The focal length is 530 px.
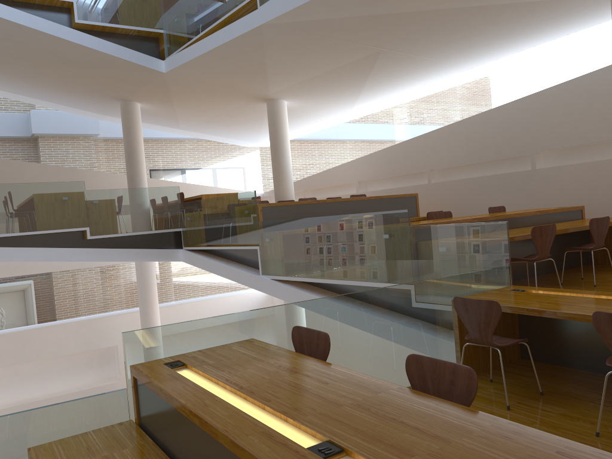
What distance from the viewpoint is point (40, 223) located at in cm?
838

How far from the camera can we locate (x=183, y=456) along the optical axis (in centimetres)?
229

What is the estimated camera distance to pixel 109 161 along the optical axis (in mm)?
13508

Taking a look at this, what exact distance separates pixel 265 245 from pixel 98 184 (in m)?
7.38

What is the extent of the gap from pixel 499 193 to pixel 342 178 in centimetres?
432

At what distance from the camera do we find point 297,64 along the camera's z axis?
8773 mm

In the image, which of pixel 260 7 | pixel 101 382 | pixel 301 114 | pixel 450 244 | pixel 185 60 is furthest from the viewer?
pixel 101 382

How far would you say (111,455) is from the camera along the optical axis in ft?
8.19

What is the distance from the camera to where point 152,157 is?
46.3ft

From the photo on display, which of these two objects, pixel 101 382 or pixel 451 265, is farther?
pixel 101 382

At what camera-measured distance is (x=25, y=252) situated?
8265mm

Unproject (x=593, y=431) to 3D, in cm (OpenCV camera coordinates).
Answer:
(161, 113, 296)

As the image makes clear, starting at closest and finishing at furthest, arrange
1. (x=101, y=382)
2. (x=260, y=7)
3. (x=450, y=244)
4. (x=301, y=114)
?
(x=450, y=244)
(x=260, y=7)
(x=301, y=114)
(x=101, y=382)

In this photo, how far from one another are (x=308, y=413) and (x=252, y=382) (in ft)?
1.64

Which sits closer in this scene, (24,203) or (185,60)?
(24,203)

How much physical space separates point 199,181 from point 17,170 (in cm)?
453

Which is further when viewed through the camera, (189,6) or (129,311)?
(129,311)

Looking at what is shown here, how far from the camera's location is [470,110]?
9.32 m

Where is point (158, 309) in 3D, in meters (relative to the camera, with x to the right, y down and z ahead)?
(-3.36, 1.82, 12.02)

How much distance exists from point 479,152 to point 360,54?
2.68 meters

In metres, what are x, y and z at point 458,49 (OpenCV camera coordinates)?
(2.34, -2.76, 8.11)

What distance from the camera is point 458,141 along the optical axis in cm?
944

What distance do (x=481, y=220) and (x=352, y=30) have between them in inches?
127
